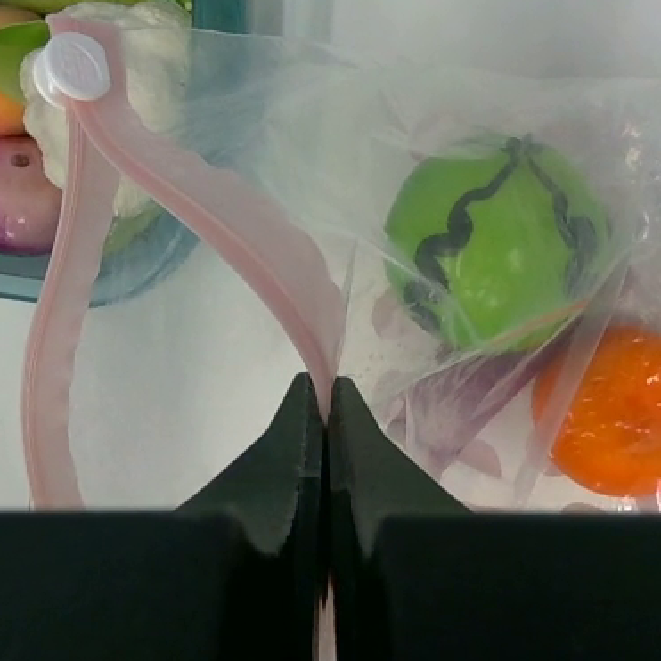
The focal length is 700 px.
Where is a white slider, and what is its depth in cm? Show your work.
Pixel: (77, 66)
Opposite edges: (74, 32), (74, 98)
Size in pixels = 98 - 32 = 66 px
Physical size: about 1.4 cm
Distance from the camera = focal length * physical size / size in pixels = 700 * 1.4 / 66 = 14.8 cm
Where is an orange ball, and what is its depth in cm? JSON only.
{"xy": [624, 410], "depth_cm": 29.3}
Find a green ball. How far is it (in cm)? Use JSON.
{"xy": [496, 241], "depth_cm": 25.7}
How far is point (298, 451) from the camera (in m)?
0.10
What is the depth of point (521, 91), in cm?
35.2
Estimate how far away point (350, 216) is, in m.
0.35
